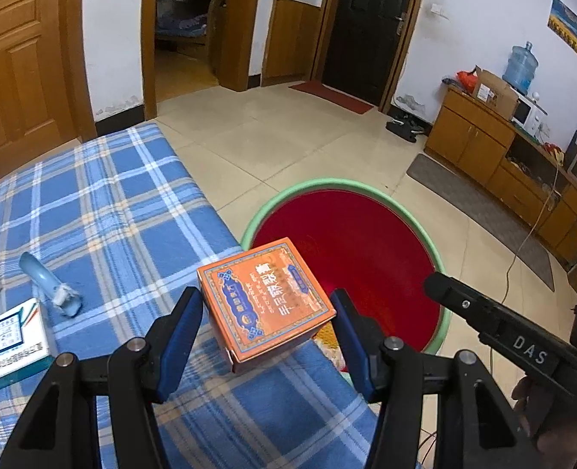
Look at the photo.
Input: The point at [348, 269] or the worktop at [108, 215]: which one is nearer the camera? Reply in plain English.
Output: Looks like the worktop at [108, 215].
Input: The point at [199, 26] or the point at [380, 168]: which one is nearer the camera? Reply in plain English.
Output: Looks like the point at [380, 168].
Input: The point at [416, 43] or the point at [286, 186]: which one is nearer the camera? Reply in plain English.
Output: Looks like the point at [286, 186].
